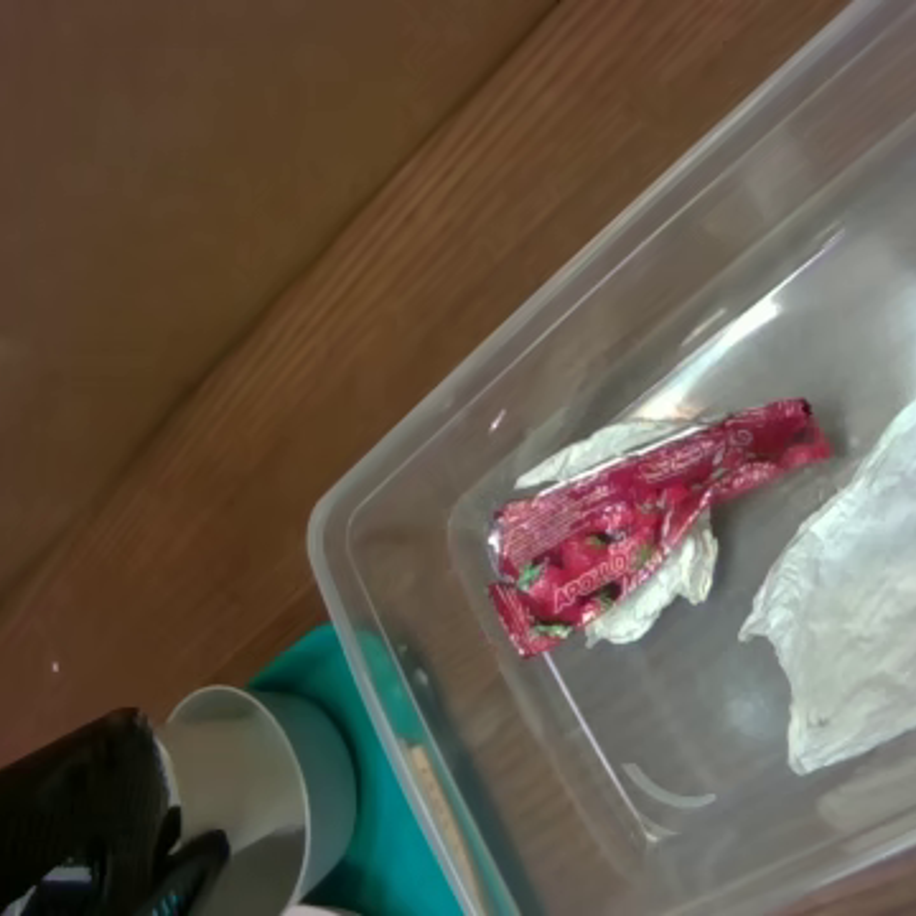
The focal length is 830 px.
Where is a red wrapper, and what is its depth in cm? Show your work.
Location: (586, 538)
Edge pixels: (495, 599), (784, 400)
Size in the image = √((784 − 495)² + (599 − 400)²) = 351 px
Physical size ≈ 13.0 cm
Depth = focal length × physical size ÷ size in the image = 830 × 13.0 ÷ 351 = 30.7 cm
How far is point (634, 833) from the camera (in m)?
0.348
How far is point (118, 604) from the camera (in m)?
0.552
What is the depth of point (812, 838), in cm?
30.7
